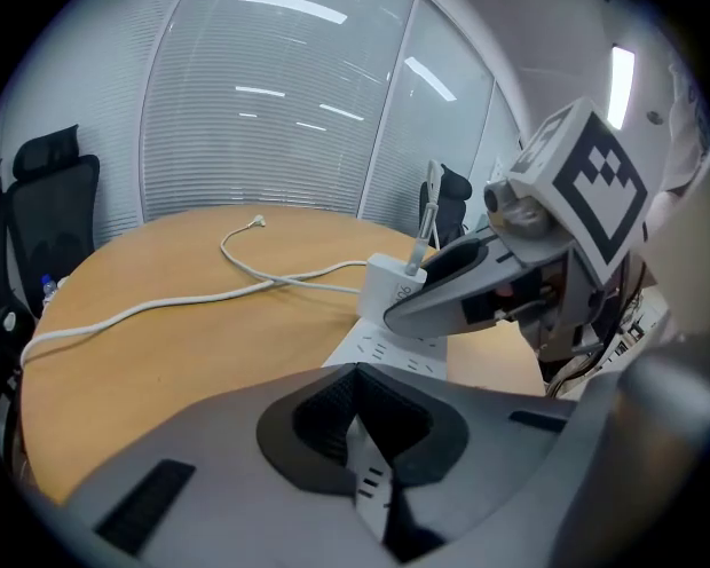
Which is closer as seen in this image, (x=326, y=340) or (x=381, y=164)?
(x=326, y=340)

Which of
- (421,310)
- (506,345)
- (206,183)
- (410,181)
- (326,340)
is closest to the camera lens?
(421,310)

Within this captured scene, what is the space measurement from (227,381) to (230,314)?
0.07m

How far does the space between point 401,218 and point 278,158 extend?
83.9 cm

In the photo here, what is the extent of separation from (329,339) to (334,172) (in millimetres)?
844

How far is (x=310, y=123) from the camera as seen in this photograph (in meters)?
0.56

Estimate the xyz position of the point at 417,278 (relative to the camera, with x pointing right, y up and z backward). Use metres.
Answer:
(0.046, 0.004, -0.122)

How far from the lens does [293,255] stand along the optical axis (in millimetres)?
289

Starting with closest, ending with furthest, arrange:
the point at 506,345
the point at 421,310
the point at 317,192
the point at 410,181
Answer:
1. the point at 421,310
2. the point at 506,345
3. the point at 317,192
4. the point at 410,181

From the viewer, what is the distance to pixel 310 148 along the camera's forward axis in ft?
2.06

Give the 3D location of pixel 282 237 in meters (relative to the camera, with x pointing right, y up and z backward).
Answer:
(-0.160, 0.102, -0.355)

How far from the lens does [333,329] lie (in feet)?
0.54

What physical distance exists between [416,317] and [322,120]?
34.91 inches

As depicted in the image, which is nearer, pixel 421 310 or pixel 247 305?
pixel 421 310

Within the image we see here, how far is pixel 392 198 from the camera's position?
99.6 cm

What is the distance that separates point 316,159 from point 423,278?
32.16 inches

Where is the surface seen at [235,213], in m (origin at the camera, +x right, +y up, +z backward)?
(-0.387, 0.226, -0.469)

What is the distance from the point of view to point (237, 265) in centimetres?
22.1

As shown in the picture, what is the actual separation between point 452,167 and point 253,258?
1.53 meters

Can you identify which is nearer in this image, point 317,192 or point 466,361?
point 466,361

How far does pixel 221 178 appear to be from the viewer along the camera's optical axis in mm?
526

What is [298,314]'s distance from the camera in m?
0.17

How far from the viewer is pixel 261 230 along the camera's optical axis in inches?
14.48
